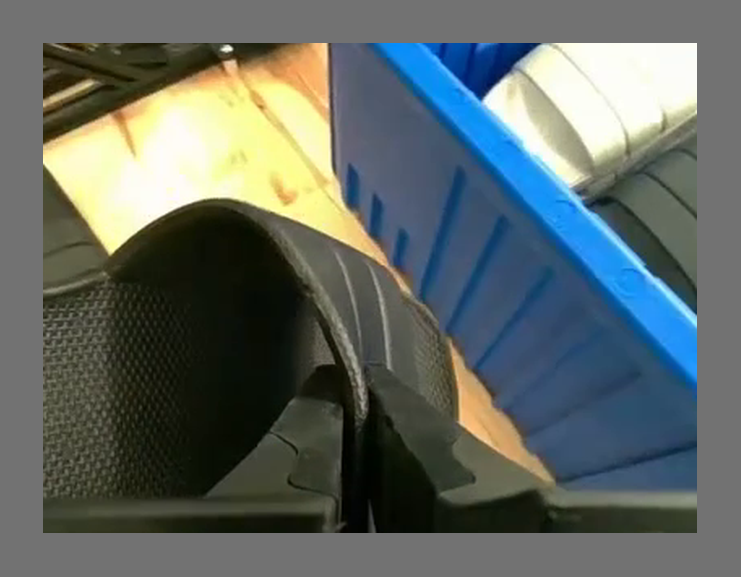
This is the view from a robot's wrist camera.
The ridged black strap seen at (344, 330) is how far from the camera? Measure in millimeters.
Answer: Relative to the camera, the ridged black strap seen at (344, 330) sits at a depth of 96 millimeters.
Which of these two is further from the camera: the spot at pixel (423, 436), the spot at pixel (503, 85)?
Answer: For the spot at pixel (423, 436) versus the spot at pixel (503, 85), the deeper object is the spot at pixel (503, 85).
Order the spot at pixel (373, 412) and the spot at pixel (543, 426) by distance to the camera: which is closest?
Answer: Looking at the spot at pixel (373, 412) and the spot at pixel (543, 426), the camera sits closer to the spot at pixel (373, 412).
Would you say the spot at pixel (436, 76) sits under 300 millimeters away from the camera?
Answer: Yes.
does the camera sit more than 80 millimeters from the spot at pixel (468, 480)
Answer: No.
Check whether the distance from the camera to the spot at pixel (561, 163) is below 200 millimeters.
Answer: No.
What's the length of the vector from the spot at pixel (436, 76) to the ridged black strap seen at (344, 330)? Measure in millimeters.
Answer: The direct distance between the spot at pixel (436, 76) and the ridged black strap seen at (344, 330) works out to 160 millimeters.
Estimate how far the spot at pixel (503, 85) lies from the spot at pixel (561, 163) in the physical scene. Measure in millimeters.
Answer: The distance from the spot at pixel (561, 163) to the spot at pixel (503, 85) is 74 millimeters.
